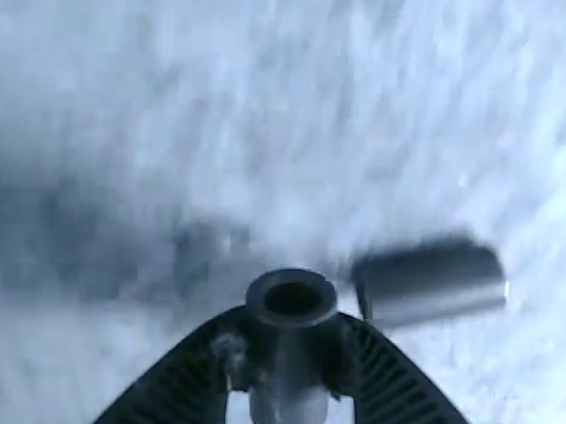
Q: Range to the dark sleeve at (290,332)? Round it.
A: About 10 centimetres.
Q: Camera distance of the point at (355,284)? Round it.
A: Roughly 13 centimetres from the viewpoint.
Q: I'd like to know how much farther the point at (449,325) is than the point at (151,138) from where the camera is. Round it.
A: Looks like 5 centimetres.
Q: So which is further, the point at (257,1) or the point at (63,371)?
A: My answer is the point at (63,371).
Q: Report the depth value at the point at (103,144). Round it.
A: Close to 10 centimetres.
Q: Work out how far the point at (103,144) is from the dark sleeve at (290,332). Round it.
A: It's about 5 centimetres.
